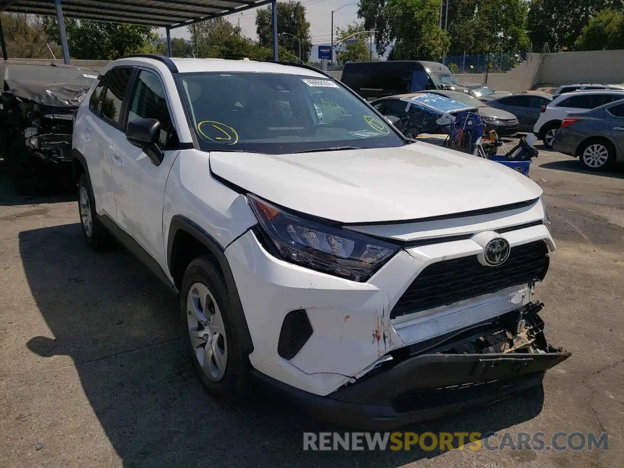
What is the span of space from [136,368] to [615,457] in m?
2.71

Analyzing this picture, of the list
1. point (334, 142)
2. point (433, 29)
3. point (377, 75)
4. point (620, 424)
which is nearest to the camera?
point (620, 424)

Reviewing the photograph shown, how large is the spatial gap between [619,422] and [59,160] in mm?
6767

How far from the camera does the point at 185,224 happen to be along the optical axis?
2721 millimetres

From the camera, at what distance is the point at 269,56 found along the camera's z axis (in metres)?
37.0

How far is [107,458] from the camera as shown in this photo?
2430 mm

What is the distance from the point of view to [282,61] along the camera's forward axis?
4.24m

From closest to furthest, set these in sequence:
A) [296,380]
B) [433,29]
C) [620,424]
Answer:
[296,380] → [620,424] → [433,29]

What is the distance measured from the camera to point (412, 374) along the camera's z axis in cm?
214

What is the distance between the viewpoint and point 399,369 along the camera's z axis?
6.92 feet

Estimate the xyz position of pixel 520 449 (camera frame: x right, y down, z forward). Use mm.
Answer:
(1058, 1093, 2561)

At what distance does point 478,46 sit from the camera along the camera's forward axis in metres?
49.8

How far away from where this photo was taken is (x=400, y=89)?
15.9m

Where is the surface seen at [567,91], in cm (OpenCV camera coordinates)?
(945, -526, 1872)

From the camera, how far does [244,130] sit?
3.23 meters

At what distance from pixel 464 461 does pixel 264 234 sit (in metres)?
1.48

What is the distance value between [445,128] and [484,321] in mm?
9263

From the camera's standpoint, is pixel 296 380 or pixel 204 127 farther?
pixel 204 127

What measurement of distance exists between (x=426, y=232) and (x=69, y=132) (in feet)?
20.7

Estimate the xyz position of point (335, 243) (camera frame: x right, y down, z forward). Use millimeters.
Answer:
(100, 42, 2139)

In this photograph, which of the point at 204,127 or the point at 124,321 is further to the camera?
the point at 124,321

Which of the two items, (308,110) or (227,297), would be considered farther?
(308,110)

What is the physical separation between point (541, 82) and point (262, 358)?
47.5 m
